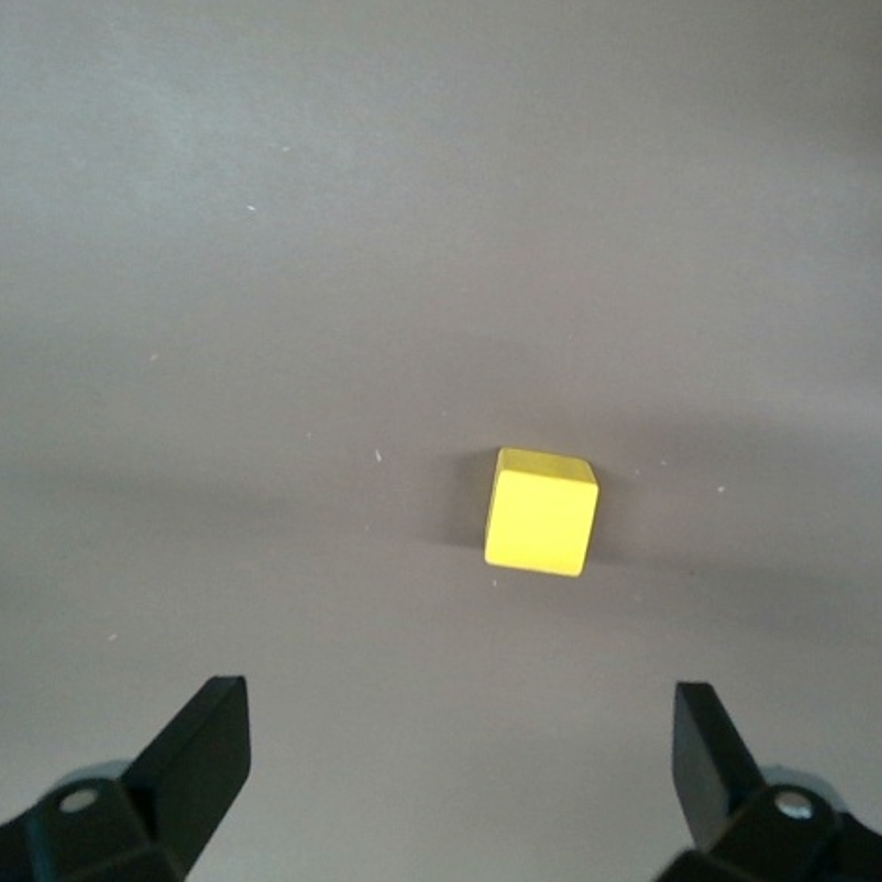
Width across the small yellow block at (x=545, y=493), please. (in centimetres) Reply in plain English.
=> To grasp the small yellow block at (x=545, y=493), the gripper must open about 5.0 centimetres.
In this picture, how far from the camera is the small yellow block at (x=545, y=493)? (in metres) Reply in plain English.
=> The distance from the camera to the small yellow block at (x=545, y=493) is 0.353 metres.
